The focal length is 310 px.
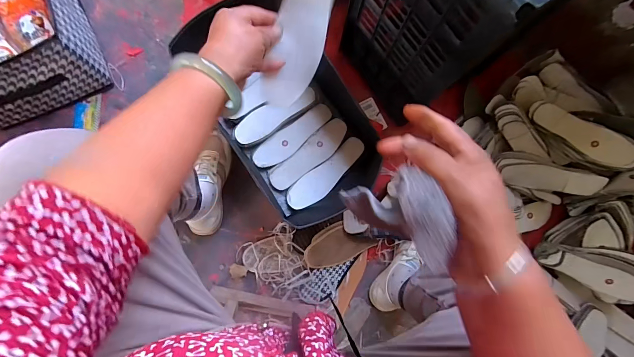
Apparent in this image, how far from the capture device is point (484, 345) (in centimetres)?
25.4

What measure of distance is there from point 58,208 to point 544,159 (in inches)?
37.68

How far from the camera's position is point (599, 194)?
0.75m

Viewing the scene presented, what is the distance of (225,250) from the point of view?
756 mm

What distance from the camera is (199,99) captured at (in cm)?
27.9

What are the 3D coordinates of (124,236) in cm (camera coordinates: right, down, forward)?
(-14.2, 4.3, 23.5)

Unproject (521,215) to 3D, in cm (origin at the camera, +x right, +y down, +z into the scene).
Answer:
(51.9, 9.2, 76.3)

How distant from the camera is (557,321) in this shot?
22.2 centimetres

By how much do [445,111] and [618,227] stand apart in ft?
1.63

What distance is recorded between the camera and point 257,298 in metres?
0.71

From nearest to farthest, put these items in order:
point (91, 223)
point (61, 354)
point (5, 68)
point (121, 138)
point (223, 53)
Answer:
1. point (61, 354)
2. point (91, 223)
3. point (121, 138)
4. point (223, 53)
5. point (5, 68)

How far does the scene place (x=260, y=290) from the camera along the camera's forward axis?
0.74 m

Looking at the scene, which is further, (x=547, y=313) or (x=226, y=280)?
(x=226, y=280)

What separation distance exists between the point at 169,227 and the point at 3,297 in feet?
0.81

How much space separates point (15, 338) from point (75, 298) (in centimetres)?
4.0

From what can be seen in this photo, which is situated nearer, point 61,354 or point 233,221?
point 61,354

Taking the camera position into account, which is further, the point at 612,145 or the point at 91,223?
the point at 612,145

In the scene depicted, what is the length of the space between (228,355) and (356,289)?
0.58 metres

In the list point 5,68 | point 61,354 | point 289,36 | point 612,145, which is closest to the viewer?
point 61,354

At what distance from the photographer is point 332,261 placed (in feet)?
2.45

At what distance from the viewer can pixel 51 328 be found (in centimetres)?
17.3

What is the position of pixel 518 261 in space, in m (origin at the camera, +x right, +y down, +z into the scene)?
(0.150, 0.061, 0.225)

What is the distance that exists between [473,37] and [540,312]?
393 mm
